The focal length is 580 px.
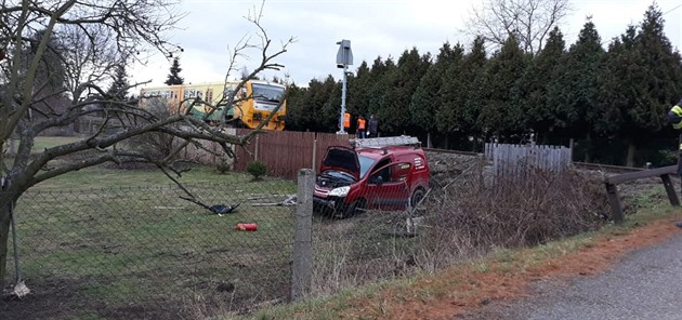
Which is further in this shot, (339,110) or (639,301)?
(339,110)

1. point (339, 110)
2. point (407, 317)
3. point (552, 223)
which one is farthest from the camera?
point (339, 110)

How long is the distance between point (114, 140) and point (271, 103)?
2323 cm

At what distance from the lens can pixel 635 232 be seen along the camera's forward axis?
7883mm

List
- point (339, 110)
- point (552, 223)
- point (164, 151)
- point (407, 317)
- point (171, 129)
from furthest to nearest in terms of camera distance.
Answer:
point (339, 110)
point (164, 151)
point (552, 223)
point (171, 129)
point (407, 317)

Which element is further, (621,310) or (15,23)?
(15,23)

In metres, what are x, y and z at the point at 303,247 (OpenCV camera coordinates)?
(-0.35, 0.82, 5.48)

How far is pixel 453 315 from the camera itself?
4.53 metres

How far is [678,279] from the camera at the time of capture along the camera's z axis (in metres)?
5.71

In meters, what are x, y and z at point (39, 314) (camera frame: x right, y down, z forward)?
(-3.55, 1.82, 6.88)

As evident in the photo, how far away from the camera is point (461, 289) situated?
513cm

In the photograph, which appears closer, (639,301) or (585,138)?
(639,301)

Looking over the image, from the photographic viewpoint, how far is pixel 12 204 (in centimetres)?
674

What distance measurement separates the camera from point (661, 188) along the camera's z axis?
40.9 feet

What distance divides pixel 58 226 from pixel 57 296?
5.49 m

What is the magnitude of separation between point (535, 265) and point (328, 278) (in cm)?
213

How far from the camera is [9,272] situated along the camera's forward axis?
8.78 meters

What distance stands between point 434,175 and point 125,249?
1051 cm

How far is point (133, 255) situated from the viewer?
9.90 m

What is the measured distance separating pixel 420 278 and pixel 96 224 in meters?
9.44

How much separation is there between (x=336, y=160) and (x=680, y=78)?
41.3 feet

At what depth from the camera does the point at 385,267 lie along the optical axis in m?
7.36

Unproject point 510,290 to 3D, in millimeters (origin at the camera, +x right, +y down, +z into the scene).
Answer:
(1506, 1159, 5184)
